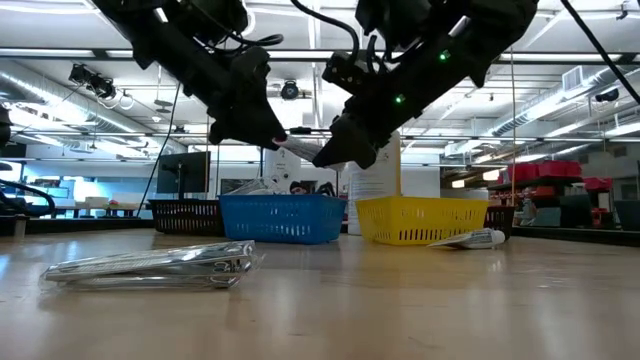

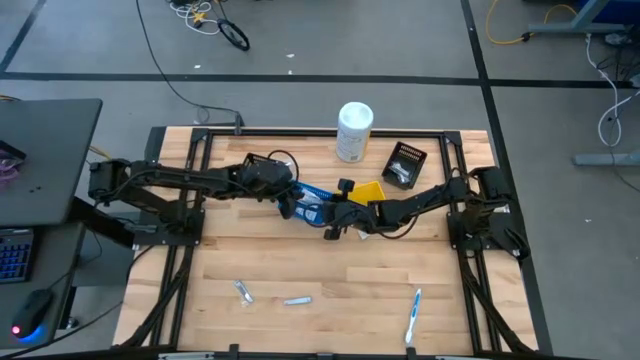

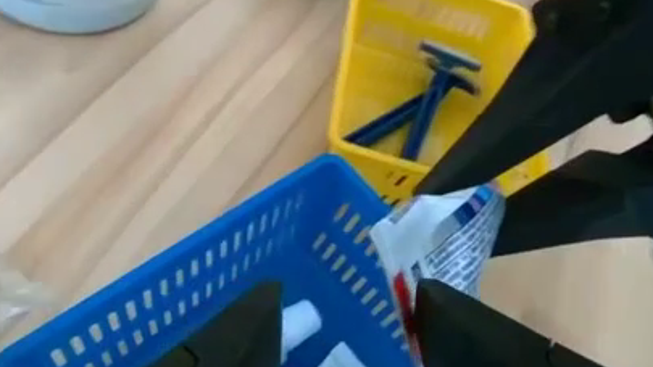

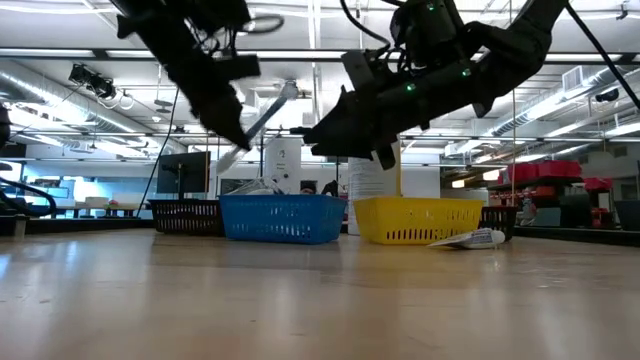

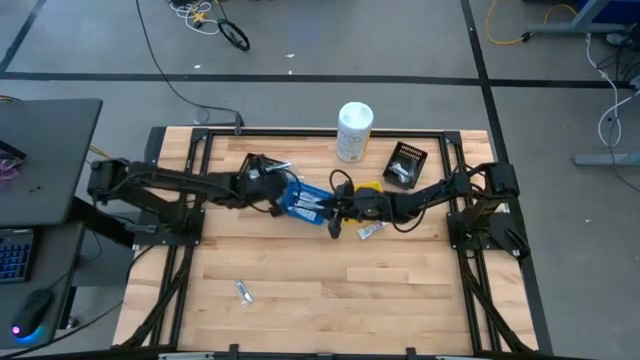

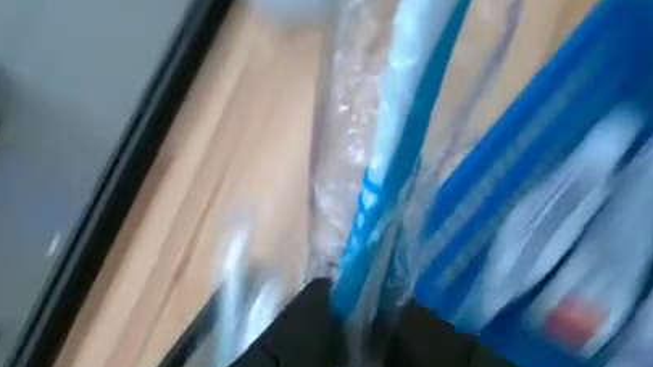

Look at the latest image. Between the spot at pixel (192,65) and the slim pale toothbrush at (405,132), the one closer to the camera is the slim pale toothbrush at (405,132).
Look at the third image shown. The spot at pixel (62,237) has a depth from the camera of 231 mm.
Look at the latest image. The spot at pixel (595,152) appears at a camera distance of 214 mm.
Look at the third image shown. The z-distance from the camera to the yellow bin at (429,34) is 347 mm.
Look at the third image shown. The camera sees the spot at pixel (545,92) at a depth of 149 mm.
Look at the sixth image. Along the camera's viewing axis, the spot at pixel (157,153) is 356 mm out.
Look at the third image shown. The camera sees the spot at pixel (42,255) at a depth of 224 mm.
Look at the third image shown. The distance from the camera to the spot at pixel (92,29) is 296 mm.
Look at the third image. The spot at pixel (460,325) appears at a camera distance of 81 mm.
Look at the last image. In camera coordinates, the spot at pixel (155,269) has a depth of 316 mm.
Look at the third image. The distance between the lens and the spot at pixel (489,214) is 147 mm.
